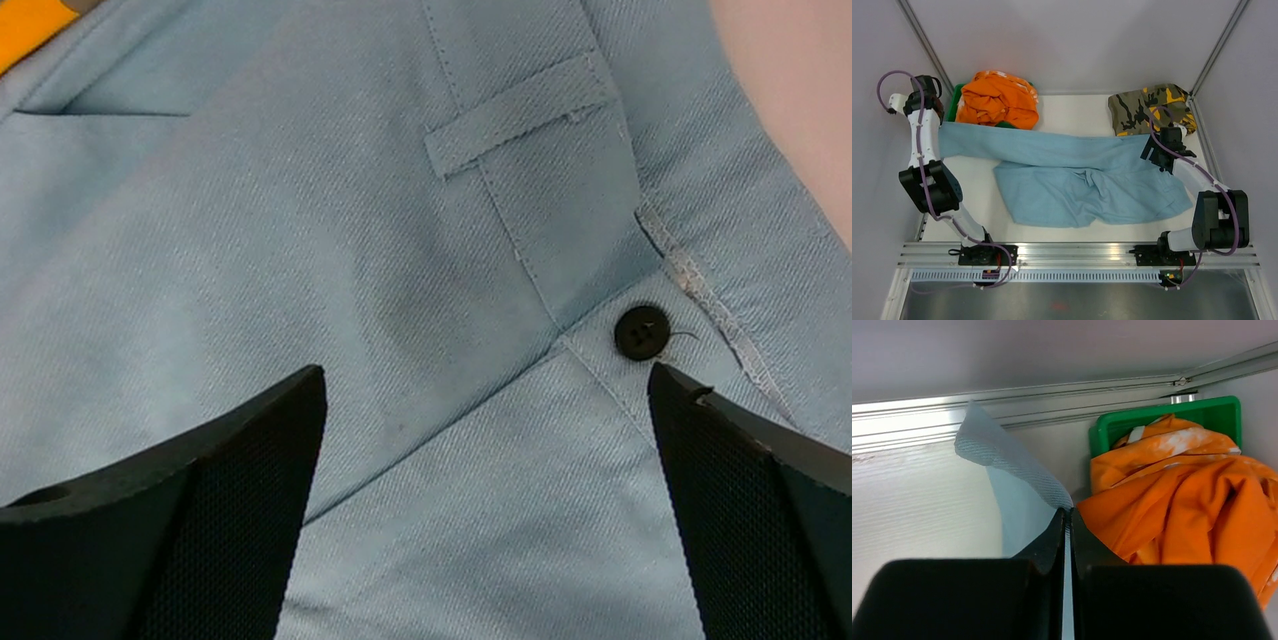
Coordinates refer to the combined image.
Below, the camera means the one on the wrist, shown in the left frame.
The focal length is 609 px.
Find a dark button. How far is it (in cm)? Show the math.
Pixel: (637, 331)
Edge pixels: (615, 342), (669, 323)
Size in the image = √((669 - 615)² + (342 - 323)²) = 57 px
Actual size ≈ 1.9 cm
Distance = focal length · actual size / size in the image = 609 · 1.9 / 57 = 20.3 cm
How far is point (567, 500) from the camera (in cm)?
20.3
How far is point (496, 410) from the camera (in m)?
0.201
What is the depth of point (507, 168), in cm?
20.0
